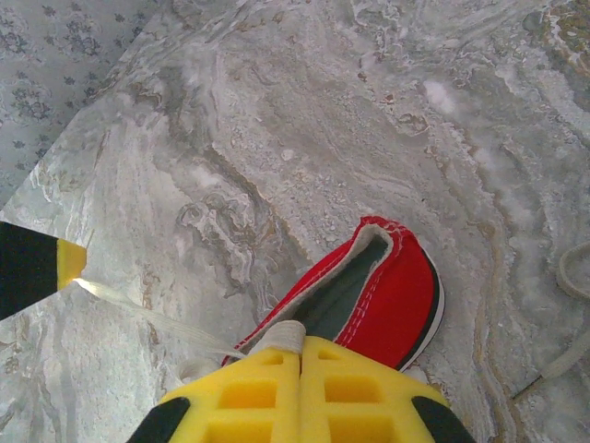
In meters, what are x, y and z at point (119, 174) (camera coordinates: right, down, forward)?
(-0.188, -0.050, 0.380)

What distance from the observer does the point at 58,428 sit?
11.14 inches

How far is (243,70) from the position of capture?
34.8 centimetres

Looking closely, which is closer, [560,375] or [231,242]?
[560,375]

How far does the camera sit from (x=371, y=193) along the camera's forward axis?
9.22 inches

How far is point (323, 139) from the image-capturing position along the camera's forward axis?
0.883 ft

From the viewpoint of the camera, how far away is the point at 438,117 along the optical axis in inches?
9.14

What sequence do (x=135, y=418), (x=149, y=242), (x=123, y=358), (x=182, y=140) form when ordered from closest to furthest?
(x=135, y=418) < (x=123, y=358) < (x=149, y=242) < (x=182, y=140)

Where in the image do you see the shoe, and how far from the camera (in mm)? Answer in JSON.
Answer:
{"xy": [392, 291], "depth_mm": 149}

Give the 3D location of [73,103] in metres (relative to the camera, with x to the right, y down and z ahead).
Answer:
(-0.332, -0.176, 0.530)

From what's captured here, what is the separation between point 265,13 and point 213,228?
0.236 meters

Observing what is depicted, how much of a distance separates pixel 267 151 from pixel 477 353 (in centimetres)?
20.2

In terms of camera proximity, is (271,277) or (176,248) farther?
(176,248)

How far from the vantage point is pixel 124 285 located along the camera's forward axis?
12.23 inches

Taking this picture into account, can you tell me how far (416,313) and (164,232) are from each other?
23.1 cm

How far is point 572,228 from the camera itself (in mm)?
175

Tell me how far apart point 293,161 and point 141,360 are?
190 mm

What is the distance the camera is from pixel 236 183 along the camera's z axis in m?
0.294
